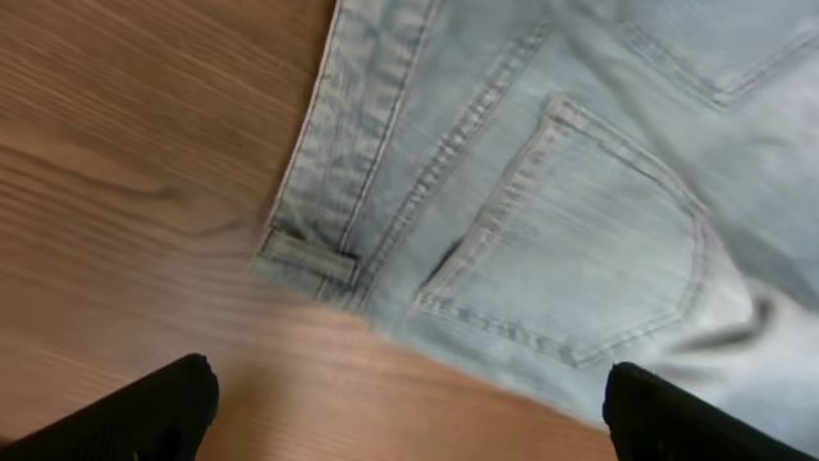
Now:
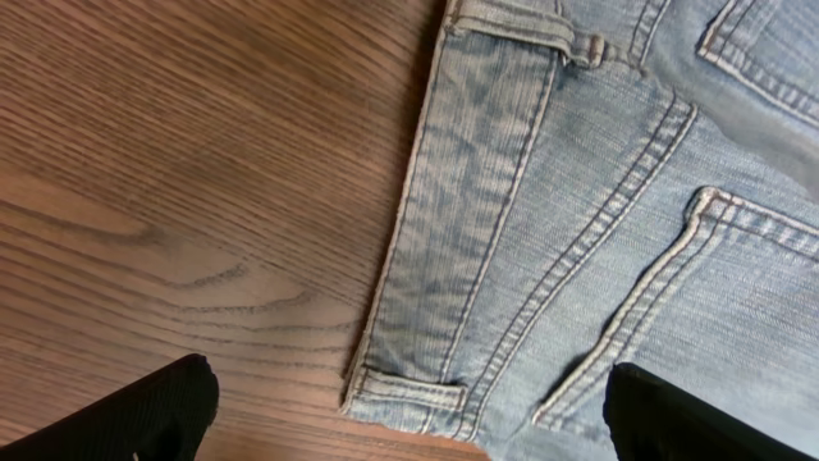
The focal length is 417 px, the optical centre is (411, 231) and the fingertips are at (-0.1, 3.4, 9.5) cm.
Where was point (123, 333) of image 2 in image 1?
[150, 276]
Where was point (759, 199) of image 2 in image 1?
[594, 108]
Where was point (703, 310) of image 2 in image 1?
[551, 203]
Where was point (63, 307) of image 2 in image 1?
[100, 253]
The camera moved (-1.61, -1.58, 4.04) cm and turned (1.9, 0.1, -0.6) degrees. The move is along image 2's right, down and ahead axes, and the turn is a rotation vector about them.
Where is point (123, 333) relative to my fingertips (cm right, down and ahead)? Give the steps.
Match in image 1: (150, 276)
Lens distortion: small
With the camera's turn undone = (150, 276) rotated by (-1.9, -0.1, 0.6) degrees = (147, 287)
Disparity in y = 287 − 333 = -46 px
Pixels from centre = 287 − 231 = 56 px
Depth = (focal length × move down − pixels from centre × move ahead) ÷ disparity = (417 × (-1.58) − 56 × 4.04) ÷ (-46) = (-658.86 − 226.24) ÷ (-46) = -885.1 ÷ (-46) = 19.2 cm
Right of the camera = (x − centre x) × depth ÷ focal length = (123 − 411) × 19.2 ÷ 417 = -13.3 cm
Down from the camera = (y − centre y) × depth ÷ focal length = (333 − 231) × 19.2 ÷ 417 = 4.7 cm
From the fingertips = (right, down, depth) − fingertips = (-13.3, 4.7, 19.2) − (-0.1, 3.4, 9.5) = (-13.2, 1.3, 9.7) cm
Between the fingers? no
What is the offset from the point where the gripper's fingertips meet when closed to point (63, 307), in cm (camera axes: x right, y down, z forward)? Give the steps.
Match in image 1: (100, 253)
Lens distortion: small
With the camera's turn undone = (100, 253) rotated by (-1.9, -0.1, 0.6) degrees = (98, 264)
Disparity in y = 264 − 307 = -43 px
Pixels from centre = 264 − 231 = 33 px
Depth = (focal length × move down − pixels from centre × move ahead) ÷ disparity = (417 × (-1.58) − 33 × 4.04) ÷ (-43) = (-658.86 − 133.32) ÷ (-43) = -792.18 ÷ (-43) = 18.4 cm
Right of the camera ≈ -15.6 cm
Down from the camera ≈ 3.4 cm
From the fingertips = (right, down, depth) − fingertips = (-15.6, 3.4, 18.4) − (-0.1, 3.4, 9.5) = (-15.5, 0.0, 8.9) cm
Between the fingers? no
